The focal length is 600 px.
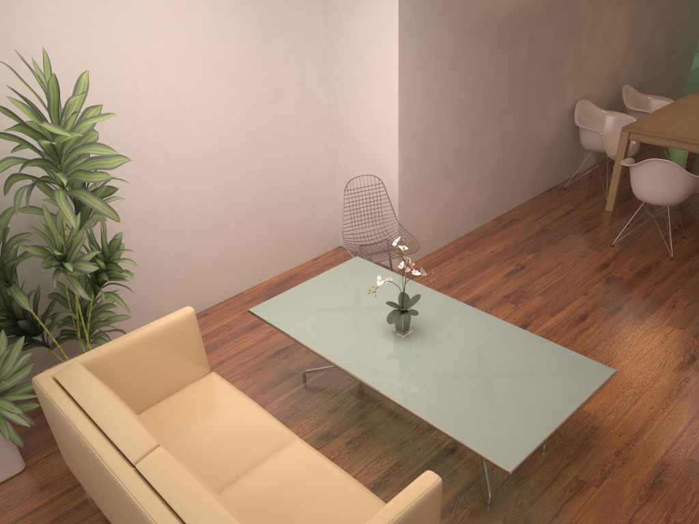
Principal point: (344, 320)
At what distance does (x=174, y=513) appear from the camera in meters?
2.13

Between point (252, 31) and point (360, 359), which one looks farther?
point (252, 31)

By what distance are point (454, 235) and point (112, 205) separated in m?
2.99

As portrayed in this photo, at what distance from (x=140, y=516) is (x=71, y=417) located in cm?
64

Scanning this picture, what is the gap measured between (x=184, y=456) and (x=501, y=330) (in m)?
1.81

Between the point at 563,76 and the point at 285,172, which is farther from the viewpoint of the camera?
the point at 563,76

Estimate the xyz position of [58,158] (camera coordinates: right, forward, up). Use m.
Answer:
(-1.39, 2.91, 0.78)

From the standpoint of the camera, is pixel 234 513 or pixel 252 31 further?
pixel 252 31

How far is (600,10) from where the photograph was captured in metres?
5.81

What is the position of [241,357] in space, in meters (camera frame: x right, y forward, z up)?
(-0.72, 4.20, -0.26)

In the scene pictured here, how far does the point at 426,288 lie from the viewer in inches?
149

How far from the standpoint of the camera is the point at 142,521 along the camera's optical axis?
2211 millimetres

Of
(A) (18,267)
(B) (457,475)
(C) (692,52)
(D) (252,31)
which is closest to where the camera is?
(B) (457,475)

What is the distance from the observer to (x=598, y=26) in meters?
5.90

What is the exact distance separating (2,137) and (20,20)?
751 millimetres

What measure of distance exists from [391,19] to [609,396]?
286 centimetres

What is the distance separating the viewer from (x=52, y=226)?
2878 millimetres

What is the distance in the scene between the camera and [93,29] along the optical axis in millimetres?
3440

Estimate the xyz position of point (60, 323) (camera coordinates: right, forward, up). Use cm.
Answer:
(-188, 397, -2)

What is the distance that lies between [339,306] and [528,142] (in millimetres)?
3260

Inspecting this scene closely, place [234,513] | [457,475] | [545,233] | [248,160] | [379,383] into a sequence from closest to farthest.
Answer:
1. [234,513]
2. [379,383]
3. [457,475]
4. [248,160]
5. [545,233]

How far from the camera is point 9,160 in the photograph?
9.39 ft

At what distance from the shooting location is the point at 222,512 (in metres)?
2.07
